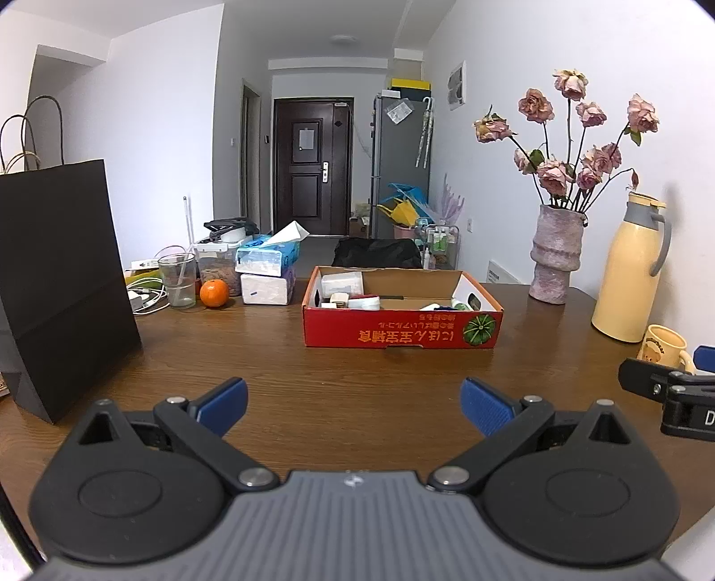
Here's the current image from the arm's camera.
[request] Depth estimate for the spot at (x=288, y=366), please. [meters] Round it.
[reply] 0.48 meters.
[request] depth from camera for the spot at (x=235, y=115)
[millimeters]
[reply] Close to 2976 millimeters.
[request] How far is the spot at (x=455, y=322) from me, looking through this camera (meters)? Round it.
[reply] The spot at (x=455, y=322) sits about 0.52 meters away.
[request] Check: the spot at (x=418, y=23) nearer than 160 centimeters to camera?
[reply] No
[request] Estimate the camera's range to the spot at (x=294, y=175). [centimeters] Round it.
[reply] 468 centimeters from the camera.
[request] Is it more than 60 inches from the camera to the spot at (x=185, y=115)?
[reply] Yes
